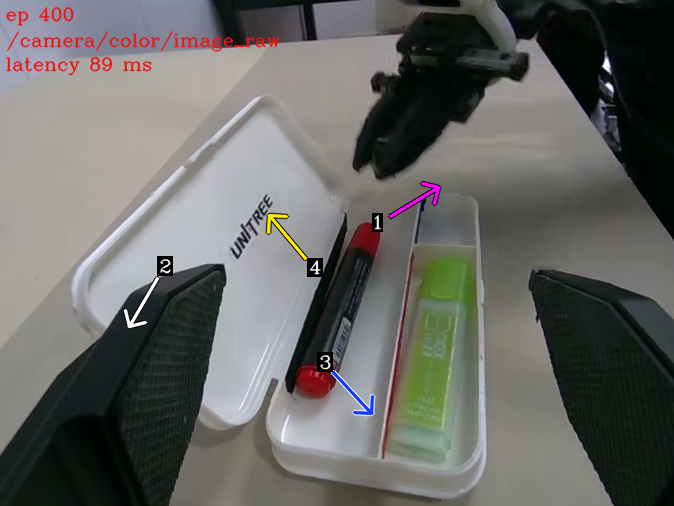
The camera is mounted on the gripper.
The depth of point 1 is 13.2 inches.
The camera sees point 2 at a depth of 2.8 inches.
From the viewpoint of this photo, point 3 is 7.8 inches away.
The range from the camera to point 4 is 9.5 inches.
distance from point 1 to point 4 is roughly 5.8 inches
